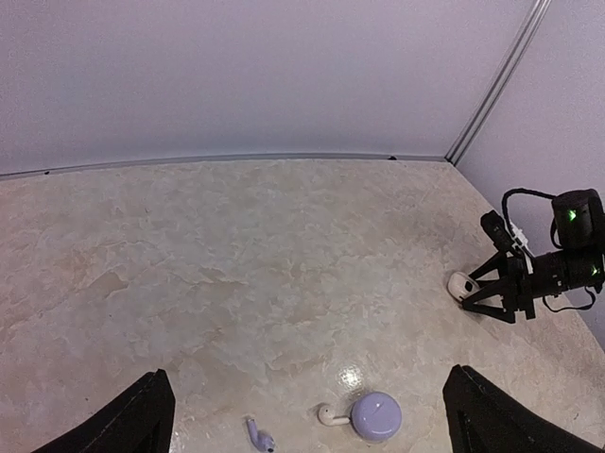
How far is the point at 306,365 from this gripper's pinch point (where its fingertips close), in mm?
228

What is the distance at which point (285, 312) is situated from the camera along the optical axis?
343 mm

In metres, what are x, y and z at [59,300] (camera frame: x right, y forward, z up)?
(-0.239, 0.261, -0.072)

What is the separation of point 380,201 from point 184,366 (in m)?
0.41

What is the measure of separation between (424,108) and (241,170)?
1.437 ft

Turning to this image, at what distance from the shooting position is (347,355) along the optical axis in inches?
12.91

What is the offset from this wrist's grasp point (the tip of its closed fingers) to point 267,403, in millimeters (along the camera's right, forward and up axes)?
(-33, 174, -106)

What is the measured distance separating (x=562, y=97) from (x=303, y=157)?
619mm

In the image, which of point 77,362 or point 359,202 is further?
point 359,202

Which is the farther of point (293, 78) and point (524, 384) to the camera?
point (293, 78)

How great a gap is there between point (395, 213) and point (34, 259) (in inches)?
20.40

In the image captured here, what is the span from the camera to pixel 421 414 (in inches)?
11.71

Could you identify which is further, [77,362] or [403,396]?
[403,396]

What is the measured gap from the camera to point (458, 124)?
2.527 feet

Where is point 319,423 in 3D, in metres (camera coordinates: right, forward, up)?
(0.014, 0.267, -0.178)

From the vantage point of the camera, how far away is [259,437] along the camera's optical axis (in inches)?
9.41

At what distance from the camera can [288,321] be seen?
33.7 centimetres

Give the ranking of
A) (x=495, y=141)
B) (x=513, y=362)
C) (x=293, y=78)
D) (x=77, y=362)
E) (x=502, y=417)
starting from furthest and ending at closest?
(x=495, y=141)
(x=293, y=78)
(x=513, y=362)
(x=77, y=362)
(x=502, y=417)

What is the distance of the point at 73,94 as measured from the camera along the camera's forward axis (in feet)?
1.13

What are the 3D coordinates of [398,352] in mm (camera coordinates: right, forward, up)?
(106, 348, -141)

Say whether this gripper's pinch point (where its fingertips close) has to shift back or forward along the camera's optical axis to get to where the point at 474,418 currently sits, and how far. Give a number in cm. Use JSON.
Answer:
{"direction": "back", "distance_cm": 2.0}

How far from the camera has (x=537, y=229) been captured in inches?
26.50

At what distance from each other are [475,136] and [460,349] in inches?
24.99

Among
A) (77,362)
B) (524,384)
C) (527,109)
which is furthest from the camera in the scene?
(527,109)

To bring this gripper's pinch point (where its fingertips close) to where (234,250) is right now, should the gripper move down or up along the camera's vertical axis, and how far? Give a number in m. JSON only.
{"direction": "up", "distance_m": 0.023}

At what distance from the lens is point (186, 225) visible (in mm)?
384

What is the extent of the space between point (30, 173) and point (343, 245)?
1.529ft
